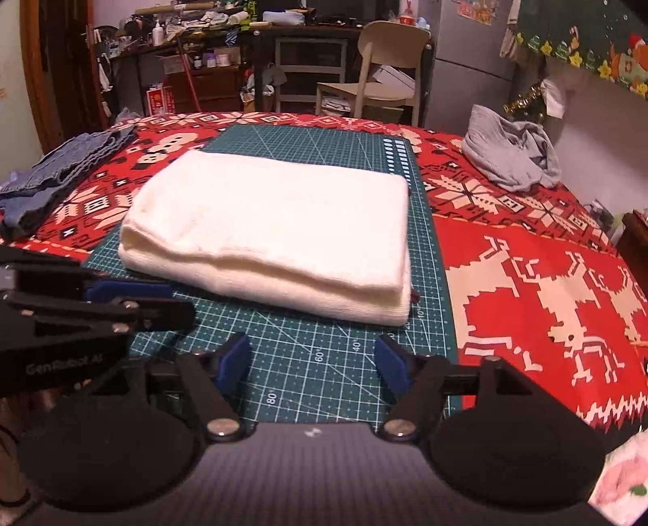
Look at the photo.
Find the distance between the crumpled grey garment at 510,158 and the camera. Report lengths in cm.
approximately 35.9 cm

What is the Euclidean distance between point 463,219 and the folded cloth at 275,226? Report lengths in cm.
approximately 19.9 cm

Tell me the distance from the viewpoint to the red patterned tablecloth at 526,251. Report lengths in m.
approximately 0.240 m

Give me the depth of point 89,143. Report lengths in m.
approximately 0.367 m

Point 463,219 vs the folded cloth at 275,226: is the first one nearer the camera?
no

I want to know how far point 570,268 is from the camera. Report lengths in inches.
approximately 8.7 in

